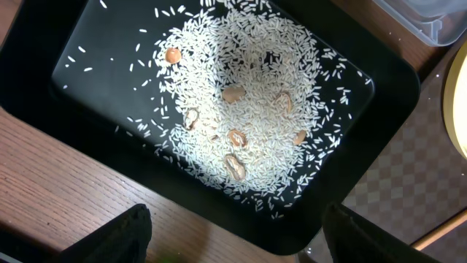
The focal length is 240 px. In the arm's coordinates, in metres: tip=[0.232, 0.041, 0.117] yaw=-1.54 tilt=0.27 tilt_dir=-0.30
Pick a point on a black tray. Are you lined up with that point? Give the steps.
Black tray: at (33, 101)
Going straight down, the gripper lands at: (222, 141)
Error right in the image: about -0.146 m
Error up in the image: about 0.037 m
Image right, in the arm's axes = (cos(yaw), sin(yaw)) = (cos(-1.54), sin(-1.54)) = (0.031, -1.000)
Image up, in the arm's axes = (-sin(yaw), cos(yaw)) = (1.000, 0.031)
Move = error right * image right + error up * image up = -0.146 * (0.031, -1.000) + 0.037 * (1.000, 0.031) = (0.032, 0.147) m
New position = tip + move = (0.232, 0.041) + (0.032, 0.147) = (0.264, 0.188) m
Length of the move = sqrt(0.032^2 + 0.147^2) = 0.150 m
Lined up (within 0.02 m)? 0.150 >= 0.02, so no
